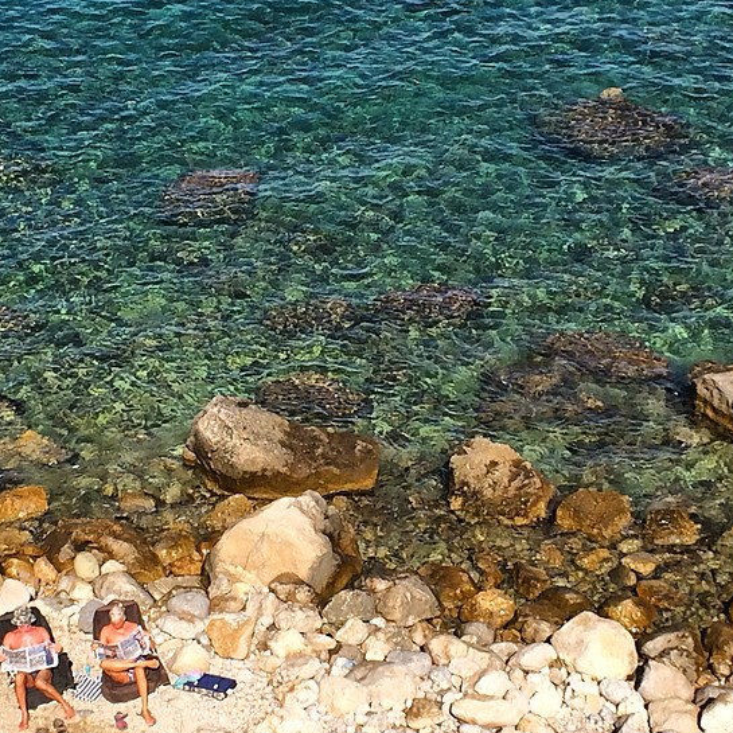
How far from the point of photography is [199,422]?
85.0ft

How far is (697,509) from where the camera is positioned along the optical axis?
25.0 metres

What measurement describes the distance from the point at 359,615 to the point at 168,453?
7013 millimetres

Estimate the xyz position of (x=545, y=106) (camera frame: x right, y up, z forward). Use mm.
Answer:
(5673, 8232, 39155)

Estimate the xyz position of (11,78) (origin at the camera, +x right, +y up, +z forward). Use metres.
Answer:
(-11.88, 9.63, 41.61)

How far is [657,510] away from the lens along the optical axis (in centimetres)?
2484

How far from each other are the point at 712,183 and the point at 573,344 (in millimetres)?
8507

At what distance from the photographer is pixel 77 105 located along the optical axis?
40.1 m

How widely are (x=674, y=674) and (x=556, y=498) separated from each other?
18.7ft

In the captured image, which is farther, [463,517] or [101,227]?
[101,227]

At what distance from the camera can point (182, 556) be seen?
2383 centimetres

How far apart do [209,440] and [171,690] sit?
6.52 m

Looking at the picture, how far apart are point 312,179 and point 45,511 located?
14.8 m

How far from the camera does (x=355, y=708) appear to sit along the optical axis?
1982 centimetres

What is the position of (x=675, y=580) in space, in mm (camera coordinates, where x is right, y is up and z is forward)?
(5811, -4017, 23157)

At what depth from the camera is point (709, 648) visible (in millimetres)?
21545

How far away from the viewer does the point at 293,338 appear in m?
30.5

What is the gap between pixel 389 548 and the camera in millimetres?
24326

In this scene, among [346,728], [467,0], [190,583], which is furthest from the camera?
[467,0]

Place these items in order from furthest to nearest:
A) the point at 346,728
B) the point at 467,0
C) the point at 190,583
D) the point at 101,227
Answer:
1. the point at 467,0
2. the point at 101,227
3. the point at 190,583
4. the point at 346,728

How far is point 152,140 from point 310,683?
22515mm

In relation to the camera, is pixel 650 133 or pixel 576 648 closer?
pixel 576 648

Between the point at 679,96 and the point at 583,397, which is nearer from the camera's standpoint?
the point at 583,397
